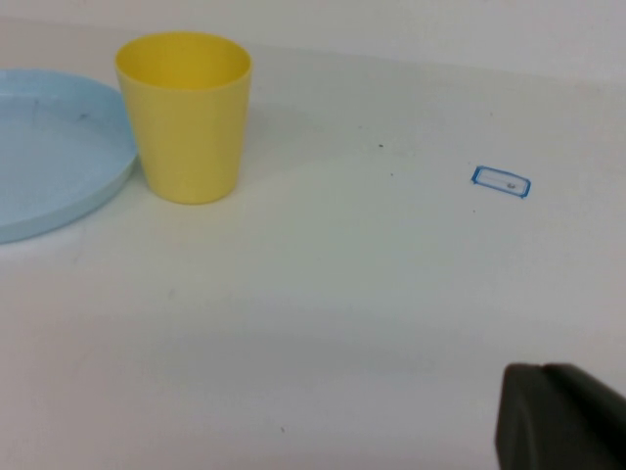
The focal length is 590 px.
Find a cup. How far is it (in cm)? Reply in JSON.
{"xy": [187, 116], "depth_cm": 32.5}
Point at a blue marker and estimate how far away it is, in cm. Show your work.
Location: (502, 181)
Opposite edges: (474, 173), (529, 189)
Apparent size = √((529 - 474)² + (189 - 173)²) = 57 px
Physical size ≈ 3.9 cm
Depth = focal length · physical size / apparent size = 590 · 3.9 / 57 = 40.4 cm
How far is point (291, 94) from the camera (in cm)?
48.9
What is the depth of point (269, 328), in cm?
30.8
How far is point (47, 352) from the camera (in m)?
0.288
